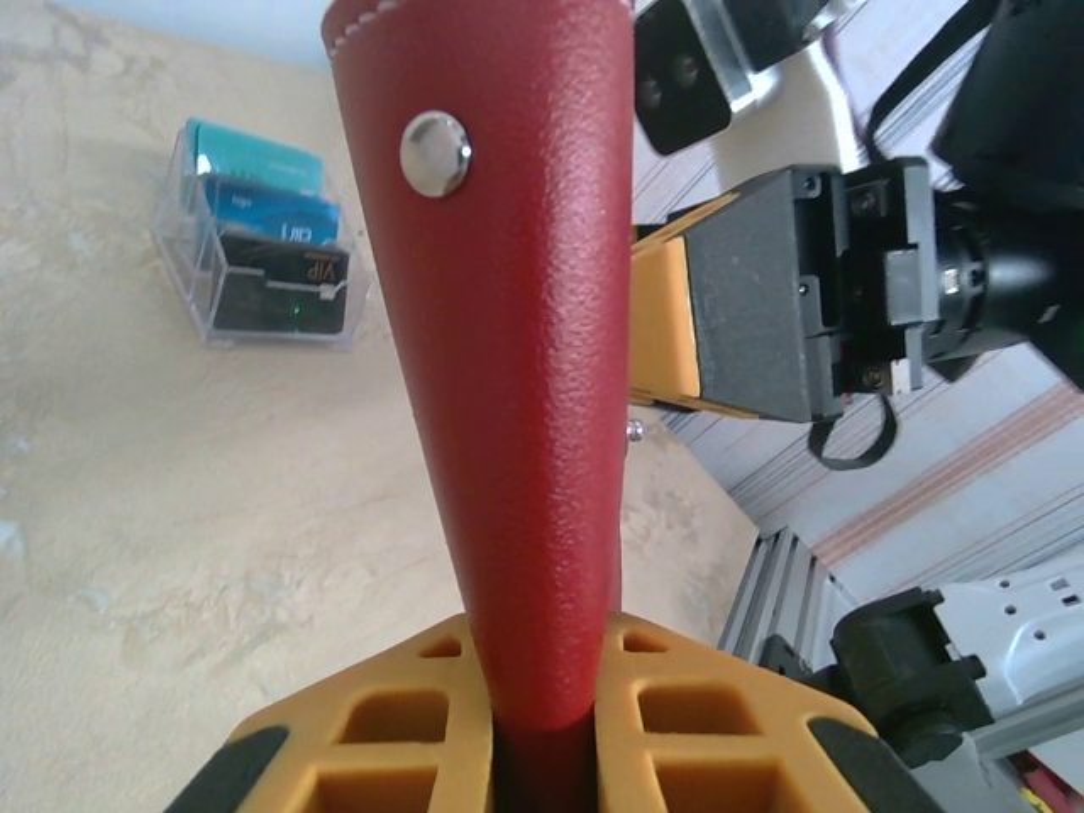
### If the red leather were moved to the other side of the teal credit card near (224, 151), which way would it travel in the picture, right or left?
Left.

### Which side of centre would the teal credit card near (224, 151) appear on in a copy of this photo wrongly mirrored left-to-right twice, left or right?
Left.

